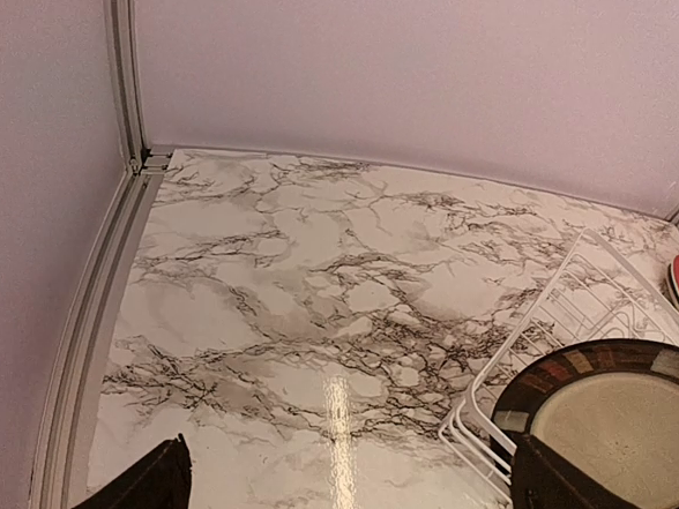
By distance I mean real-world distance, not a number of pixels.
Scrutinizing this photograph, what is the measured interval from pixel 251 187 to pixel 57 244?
0.255m

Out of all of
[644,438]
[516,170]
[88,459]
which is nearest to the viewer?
[644,438]

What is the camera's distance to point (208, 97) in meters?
0.500

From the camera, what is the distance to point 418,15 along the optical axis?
428 millimetres

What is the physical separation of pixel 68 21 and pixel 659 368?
0.581 metres

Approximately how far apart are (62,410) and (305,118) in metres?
0.478

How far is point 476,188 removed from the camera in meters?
0.596

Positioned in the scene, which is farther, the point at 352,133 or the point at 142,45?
the point at 352,133

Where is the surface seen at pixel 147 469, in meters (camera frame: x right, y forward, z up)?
(-0.045, 0.073, -0.049)

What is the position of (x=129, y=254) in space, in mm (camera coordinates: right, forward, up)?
(-242, 407, 1)

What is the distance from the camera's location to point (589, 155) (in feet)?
1.987

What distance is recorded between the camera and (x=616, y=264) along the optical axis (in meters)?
0.557

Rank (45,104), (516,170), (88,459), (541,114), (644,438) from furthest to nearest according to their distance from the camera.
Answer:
1. (516,170)
2. (541,114)
3. (45,104)
4. (88,459)
5. (644,438)

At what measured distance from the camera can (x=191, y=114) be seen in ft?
1.692

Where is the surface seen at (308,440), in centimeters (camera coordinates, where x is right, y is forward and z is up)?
(-2.7, 30.9, -16.0)

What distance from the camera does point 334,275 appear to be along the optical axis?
0.432m

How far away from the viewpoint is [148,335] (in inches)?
13.44

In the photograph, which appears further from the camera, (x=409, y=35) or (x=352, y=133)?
(x=352, y=133)

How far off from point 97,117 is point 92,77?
5.4cm

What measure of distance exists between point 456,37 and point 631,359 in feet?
1.449

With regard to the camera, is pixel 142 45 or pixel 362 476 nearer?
pixel 362 476

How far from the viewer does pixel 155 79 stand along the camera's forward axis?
1.523ft

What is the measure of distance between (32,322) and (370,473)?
0.352 metres
